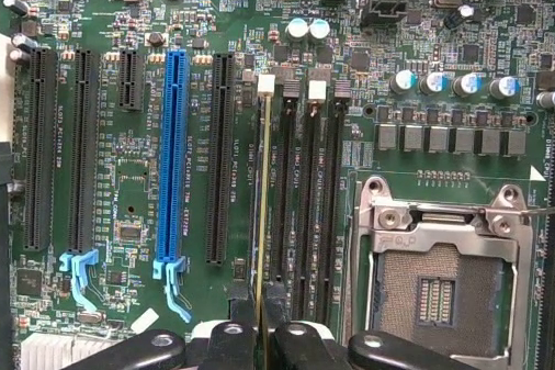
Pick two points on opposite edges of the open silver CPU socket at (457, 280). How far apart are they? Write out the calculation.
True size ≈ 7.4 cm
Edges: (351, 273), (528, 285)
Size in pixels = √((528 − 351)² + (285 − 273)²) = 177 px
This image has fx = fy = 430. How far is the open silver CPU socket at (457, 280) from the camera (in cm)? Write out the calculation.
Distance from the camera = focal length × true size / size in pixels = 430 × 7.4 / 177 = 18.0 cm
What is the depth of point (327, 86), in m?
0.182
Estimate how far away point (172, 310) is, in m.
0.180
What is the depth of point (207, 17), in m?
0.191
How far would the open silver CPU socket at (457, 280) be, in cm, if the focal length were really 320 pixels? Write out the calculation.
Distance from the camera = focal length × true size / size in pixels = 320 × 7.4 / 177 = 13.4 cm
